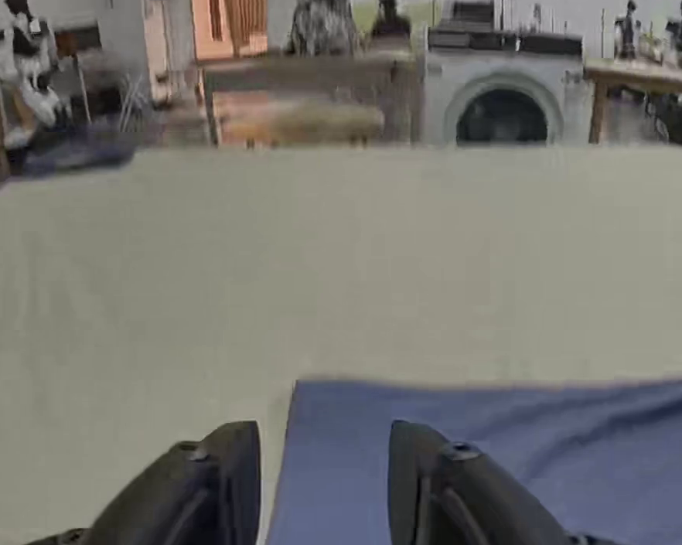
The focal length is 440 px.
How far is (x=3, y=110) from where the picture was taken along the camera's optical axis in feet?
11.487

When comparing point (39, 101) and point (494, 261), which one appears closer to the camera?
point (494, 261)

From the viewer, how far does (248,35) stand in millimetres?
5631

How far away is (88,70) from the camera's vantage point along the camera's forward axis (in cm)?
427.9

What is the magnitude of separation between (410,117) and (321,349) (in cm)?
132.7

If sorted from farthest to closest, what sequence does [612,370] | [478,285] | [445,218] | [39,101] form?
[39,101], [445,218], [478,285], [612,370]

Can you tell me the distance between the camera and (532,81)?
1.331 m

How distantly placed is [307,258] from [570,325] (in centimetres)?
31.3

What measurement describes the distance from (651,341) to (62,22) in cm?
611.6

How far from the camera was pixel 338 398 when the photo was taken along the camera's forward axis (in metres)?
0.346

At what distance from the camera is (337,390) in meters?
0.352

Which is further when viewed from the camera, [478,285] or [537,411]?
[478,285]

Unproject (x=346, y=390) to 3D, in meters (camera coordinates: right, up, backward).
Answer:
(0.005, -0.097, -0.353)

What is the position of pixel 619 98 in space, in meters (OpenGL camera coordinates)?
(4.079, 2.408, -5.234)

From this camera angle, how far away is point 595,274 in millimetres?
491

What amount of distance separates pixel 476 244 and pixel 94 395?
18.75 inches

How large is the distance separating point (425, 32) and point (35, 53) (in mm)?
3251

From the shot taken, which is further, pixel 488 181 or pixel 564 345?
pixel 488 181

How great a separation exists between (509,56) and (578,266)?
1.088 meters

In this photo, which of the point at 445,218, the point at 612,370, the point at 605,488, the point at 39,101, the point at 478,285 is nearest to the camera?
the point at 605,488

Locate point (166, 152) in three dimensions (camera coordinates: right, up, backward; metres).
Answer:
(-0.423, 0.287, -0.984)

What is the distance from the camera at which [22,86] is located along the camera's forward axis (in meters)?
2.714

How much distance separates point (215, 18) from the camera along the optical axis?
18.158 ft
